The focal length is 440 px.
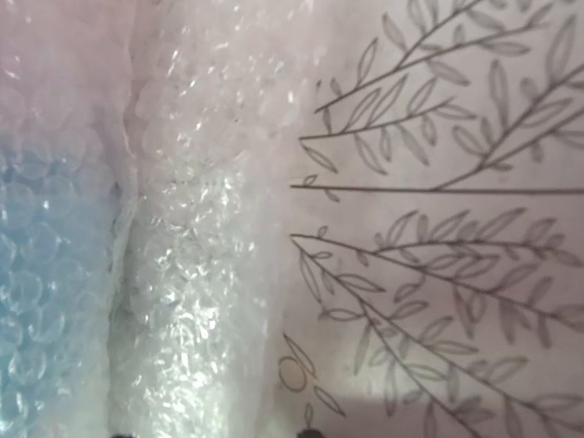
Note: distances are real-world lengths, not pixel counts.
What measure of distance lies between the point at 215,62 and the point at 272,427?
8.3 cm

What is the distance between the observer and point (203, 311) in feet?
0.382

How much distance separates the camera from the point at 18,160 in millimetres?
93

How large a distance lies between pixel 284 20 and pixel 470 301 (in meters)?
0.063

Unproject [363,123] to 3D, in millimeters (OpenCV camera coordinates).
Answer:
(13, -17, 89)

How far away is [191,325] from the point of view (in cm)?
12.0

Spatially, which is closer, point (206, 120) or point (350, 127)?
point (350, 127)

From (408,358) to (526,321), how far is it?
2.0 cm

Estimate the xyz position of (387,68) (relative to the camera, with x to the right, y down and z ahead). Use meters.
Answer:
(0.017, -0.026, 0.085)

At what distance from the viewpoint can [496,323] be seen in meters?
0.080

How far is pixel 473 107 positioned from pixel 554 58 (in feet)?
0.039

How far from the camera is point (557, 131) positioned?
73mm

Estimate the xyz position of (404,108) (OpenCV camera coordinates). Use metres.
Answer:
(0.019, -0.019, 0.085)

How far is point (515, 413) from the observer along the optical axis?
80mm

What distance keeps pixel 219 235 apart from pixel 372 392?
0.157 ft

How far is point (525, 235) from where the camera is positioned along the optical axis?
0.077m

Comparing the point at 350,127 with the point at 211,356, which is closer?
the point at 350,127

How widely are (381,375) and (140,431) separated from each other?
8.3cm

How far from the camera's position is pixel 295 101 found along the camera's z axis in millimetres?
96

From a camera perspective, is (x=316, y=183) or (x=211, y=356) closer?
(x=316, y=183)

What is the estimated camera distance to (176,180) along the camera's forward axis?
11.8cm
